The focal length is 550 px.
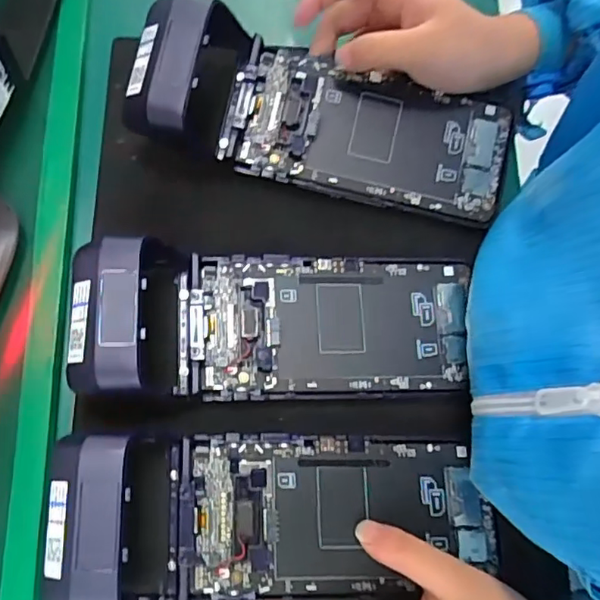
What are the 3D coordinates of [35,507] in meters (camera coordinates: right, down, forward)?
(-0.146, 0.114, 0.286)

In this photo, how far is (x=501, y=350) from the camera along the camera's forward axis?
0.270 metres

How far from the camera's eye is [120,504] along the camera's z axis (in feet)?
0.764

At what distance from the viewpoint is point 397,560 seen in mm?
263

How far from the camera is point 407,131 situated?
0.348m

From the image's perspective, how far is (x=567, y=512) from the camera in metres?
0.224

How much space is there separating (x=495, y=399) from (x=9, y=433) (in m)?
0.255

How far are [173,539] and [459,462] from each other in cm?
15.5

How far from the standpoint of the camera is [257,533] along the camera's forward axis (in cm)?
26.7

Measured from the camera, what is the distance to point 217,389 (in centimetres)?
29.0

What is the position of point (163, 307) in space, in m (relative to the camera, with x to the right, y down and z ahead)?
(-0.078, 0.004, 0.307)

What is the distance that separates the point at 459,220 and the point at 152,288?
18.5 cm

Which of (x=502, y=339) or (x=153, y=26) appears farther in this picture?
(x=153, y=26)

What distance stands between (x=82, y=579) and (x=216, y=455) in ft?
0.277

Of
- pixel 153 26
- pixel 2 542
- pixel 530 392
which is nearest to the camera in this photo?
pixel 530 392

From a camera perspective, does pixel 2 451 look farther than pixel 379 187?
No

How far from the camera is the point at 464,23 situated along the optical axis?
32.1 centimetres

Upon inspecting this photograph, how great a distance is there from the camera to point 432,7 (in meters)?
0.317

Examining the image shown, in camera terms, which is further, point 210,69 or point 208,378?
point 210,69

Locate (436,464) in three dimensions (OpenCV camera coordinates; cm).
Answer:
(7.0, 8.7, 29.8)

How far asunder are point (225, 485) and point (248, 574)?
44mm

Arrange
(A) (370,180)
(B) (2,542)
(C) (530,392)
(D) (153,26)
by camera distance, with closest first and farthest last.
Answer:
(C) (530,392) < (B) (2,542) < (D) (153,26) < (A) (370,180)

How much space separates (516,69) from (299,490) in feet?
0.895
